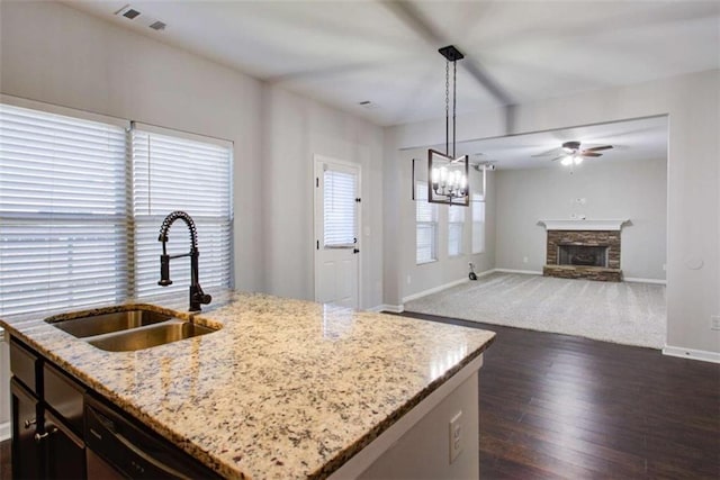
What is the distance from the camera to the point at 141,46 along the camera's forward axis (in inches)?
118

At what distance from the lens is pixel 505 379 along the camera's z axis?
328 centimetres

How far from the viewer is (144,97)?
303 centimetres

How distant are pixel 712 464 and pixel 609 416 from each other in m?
0.57

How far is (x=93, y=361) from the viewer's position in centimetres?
117

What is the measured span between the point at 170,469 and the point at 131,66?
307 centimetres

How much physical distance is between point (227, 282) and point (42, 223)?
4.96ft

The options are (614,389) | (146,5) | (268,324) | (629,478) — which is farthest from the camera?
(614,389)

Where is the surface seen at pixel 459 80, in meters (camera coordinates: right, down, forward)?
(0.99, -1.59, 3.90)

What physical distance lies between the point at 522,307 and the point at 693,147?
118 inches

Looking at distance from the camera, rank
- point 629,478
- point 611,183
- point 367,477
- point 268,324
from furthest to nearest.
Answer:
point 611,183, point 629,478, point 268,324, point 367,477

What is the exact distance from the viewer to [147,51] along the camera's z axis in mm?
3033

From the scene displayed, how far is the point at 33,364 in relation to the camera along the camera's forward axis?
4.61 feet

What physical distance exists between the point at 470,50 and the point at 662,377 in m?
3.18

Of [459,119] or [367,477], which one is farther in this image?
[459,119]

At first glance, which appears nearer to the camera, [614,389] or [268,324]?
[268,324]

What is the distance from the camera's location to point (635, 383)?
317cm

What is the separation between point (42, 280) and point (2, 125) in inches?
38.5

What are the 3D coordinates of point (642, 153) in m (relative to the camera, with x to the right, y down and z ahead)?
(5.45, -1.67, 7.53)

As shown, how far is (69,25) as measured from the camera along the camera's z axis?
8.61 ft

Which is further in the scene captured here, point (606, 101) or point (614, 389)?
point (606, 101)

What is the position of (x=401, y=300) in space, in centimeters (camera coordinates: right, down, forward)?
(61, 90, 580)

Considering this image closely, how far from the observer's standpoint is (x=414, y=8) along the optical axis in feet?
8.56
